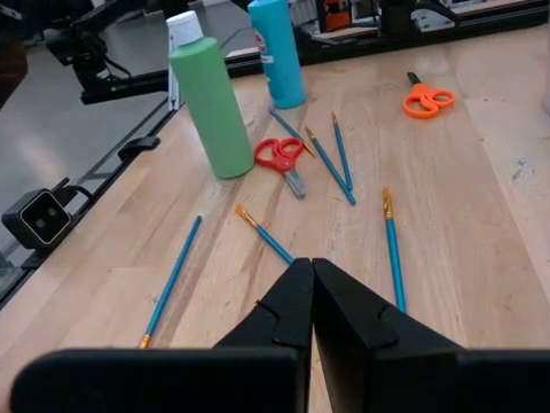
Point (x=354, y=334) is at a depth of 64 millimeters.
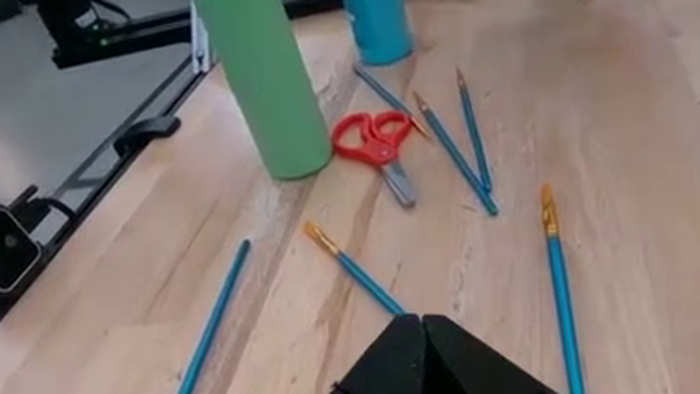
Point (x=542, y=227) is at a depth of 303 millimeters.
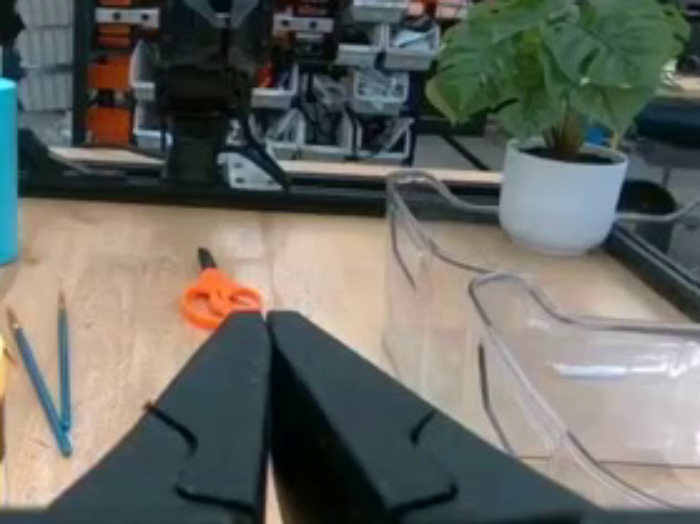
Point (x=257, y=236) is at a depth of 697 millimeters.
